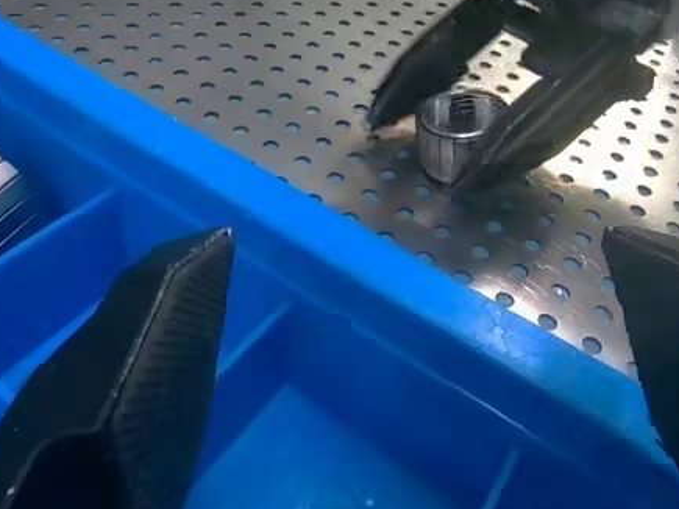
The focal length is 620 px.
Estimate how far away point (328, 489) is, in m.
0.148
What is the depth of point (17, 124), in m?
0.180
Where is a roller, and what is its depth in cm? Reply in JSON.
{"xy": [462, 130], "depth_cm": 23.7}
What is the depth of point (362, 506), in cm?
14.6
